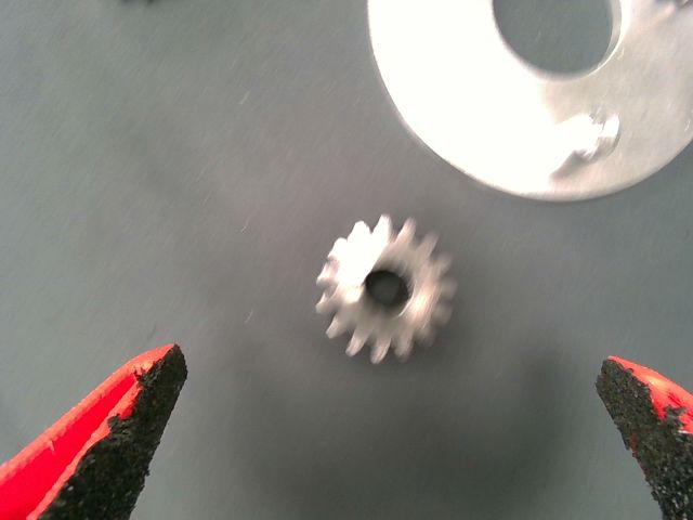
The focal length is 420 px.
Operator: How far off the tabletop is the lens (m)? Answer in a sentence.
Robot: The lens's height over the tabletop is 0.147 metres.
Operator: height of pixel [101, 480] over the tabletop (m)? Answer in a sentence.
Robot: Measured up from the tabletop, pixel [101, 480] is at 0.079 metres.
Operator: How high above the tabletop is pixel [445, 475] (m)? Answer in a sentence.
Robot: Measured up from the tabletop, pixel [445, 475] is at 0.000 metres.
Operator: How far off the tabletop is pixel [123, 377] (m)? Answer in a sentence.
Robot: Relative to the tabletop, the height of pixel [123, 377] is 0.065 metres.
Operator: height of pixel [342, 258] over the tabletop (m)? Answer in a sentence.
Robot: Relative to the tabletop, the height of pixel [342, 258] is 0.023 metres.
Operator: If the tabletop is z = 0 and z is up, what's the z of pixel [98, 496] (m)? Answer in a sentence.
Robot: Measured up from the tabletop, pixel [98, 496] is at 0.080 metres.
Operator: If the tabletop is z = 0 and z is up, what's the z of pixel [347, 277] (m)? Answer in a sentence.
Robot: Pixel [347, 277] is 0.024 metres above the tabletop.
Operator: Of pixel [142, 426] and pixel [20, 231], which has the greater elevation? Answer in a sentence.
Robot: The one that's higher is pixel [142, 426].
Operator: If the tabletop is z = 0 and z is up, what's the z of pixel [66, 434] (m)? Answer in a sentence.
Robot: Measured up from the tabletop, pixel [66, 434] is at 0.077 metres.
